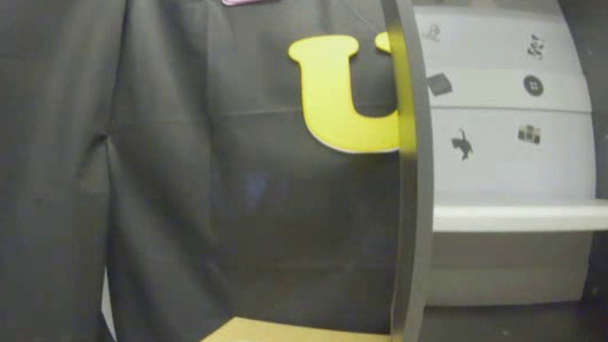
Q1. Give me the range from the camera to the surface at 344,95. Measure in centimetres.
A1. around 81 centimetres

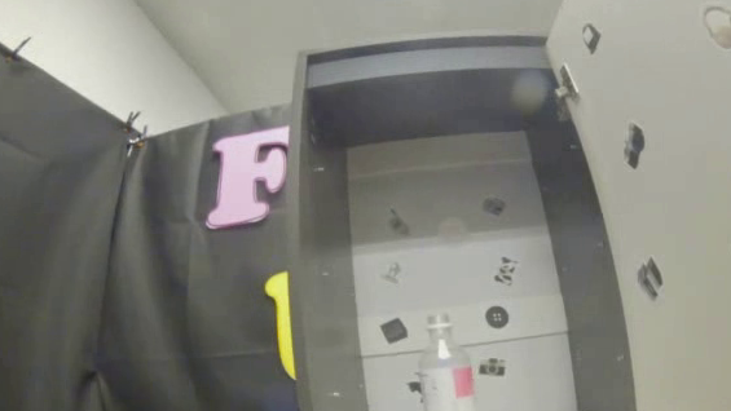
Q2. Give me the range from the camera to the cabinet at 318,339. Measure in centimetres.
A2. around 44 centimetres

